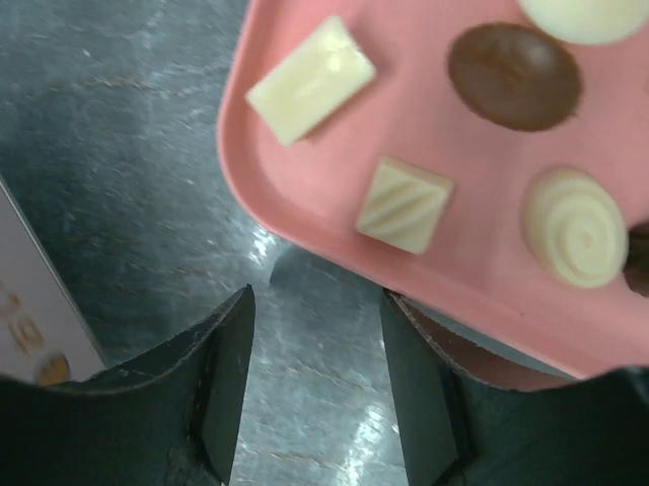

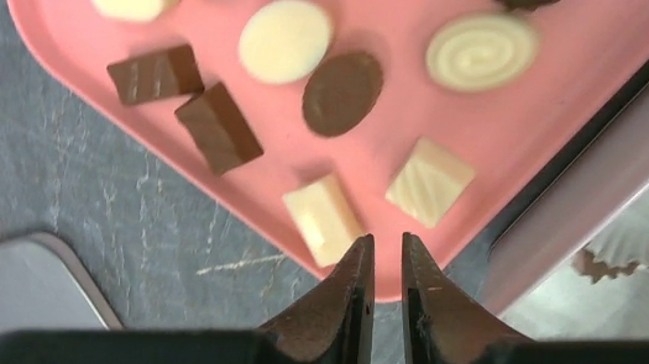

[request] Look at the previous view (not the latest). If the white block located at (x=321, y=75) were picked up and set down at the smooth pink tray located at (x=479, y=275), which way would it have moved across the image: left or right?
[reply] right
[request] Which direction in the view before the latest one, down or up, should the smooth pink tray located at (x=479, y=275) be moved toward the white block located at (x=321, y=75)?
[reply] up
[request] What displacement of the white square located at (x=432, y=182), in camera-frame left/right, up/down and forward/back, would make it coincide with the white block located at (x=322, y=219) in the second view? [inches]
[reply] 1.7 to the left, 0.6 down, 0.8 forward
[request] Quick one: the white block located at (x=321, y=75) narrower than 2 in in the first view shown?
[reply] Yes
